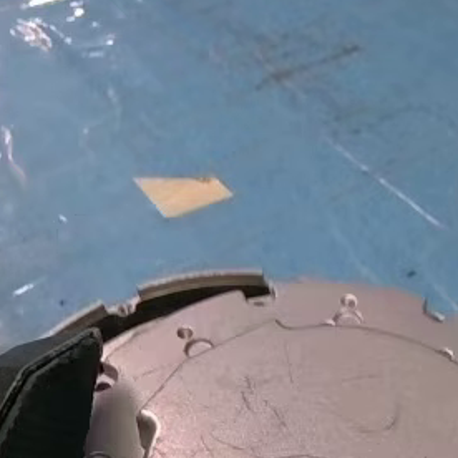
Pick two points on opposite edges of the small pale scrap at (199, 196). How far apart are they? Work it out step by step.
Physical size ≈ 2.8 cm
Edge pixels: (150, 198), (231, 196)
Apparent size = sqrt((231 - 150)^2 + (198 - 196)^2) = 81 px
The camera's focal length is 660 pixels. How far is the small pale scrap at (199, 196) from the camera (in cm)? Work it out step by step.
Depth = focal length * physical size / apparent size = 660 * 2.8 / 81 = 22.8 cm
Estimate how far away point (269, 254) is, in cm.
19.6
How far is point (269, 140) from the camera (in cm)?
24.0
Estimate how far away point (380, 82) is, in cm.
26.2
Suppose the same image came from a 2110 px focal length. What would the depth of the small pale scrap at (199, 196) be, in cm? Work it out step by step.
Depth = focal length * physical size / apparent size = 2110 * 2.8 / 81 = 72.9 cm
